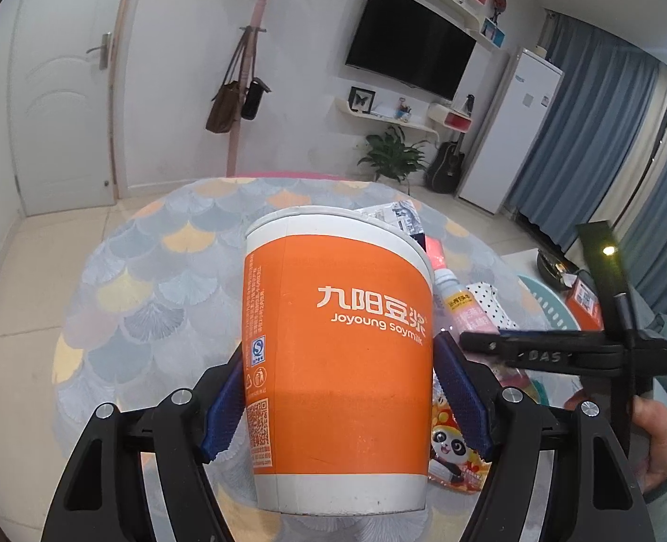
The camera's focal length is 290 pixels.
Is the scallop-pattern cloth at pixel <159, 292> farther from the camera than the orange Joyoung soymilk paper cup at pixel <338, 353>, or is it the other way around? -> the scallop-pattern cloth
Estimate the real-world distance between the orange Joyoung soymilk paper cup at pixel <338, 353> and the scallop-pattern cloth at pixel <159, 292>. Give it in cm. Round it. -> 21 cm
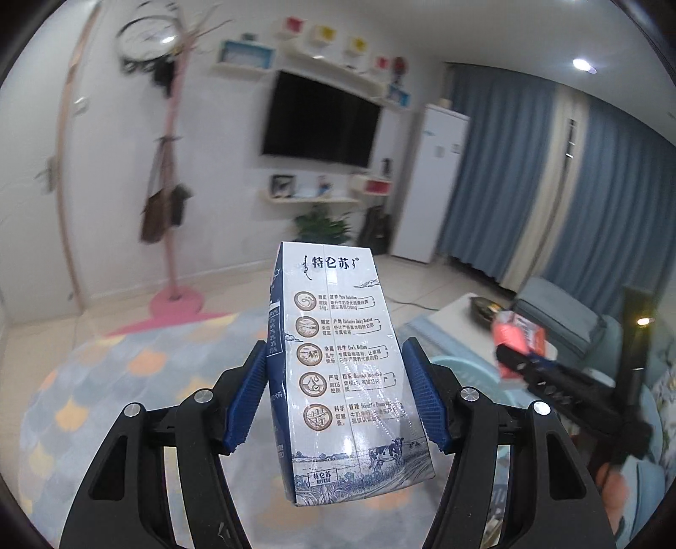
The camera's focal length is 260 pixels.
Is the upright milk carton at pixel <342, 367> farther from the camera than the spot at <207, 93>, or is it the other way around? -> the spot at <207, 93>
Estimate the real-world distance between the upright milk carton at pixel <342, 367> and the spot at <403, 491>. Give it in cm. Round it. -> 22 cm
